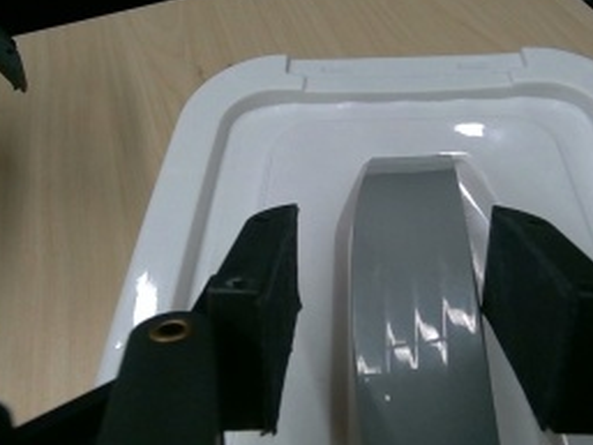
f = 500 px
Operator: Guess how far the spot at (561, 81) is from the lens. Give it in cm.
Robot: 17.8 centimeters
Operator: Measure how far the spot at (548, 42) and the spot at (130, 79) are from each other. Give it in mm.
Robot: 344 millimeters
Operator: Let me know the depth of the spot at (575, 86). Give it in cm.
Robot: 17.7 centimeters
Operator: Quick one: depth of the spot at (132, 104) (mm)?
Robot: 396 millimeters
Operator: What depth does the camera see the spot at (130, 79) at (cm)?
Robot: 41.5 centimeters
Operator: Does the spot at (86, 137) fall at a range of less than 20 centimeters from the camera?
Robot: no
